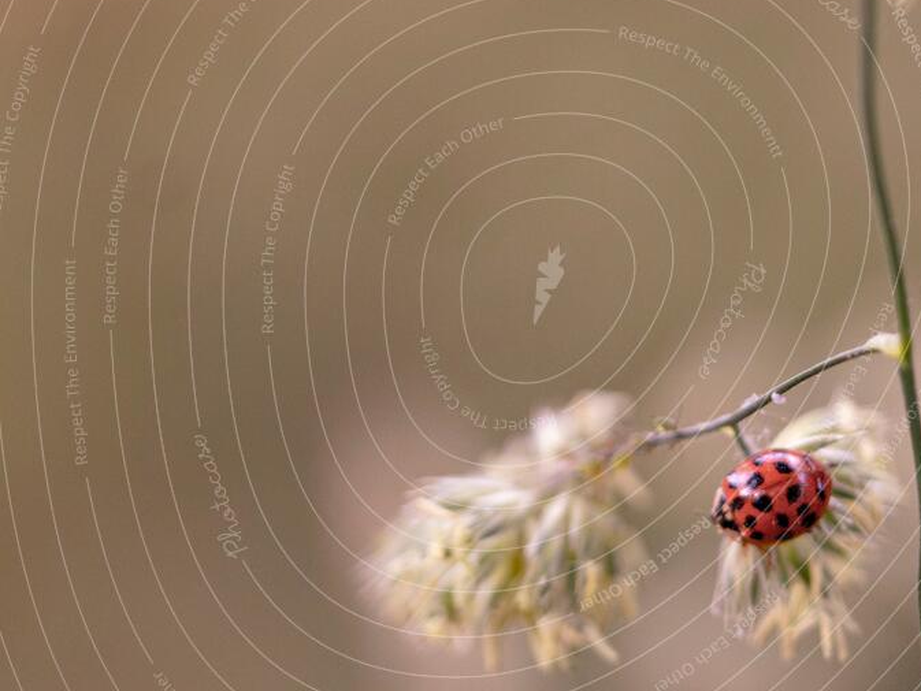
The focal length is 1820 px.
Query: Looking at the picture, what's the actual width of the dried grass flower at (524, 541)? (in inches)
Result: Roughly 0.5 inches
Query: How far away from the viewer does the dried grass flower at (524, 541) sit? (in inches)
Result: Roughly 4.2 inches
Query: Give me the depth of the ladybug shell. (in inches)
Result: Roughly 4.1 inches
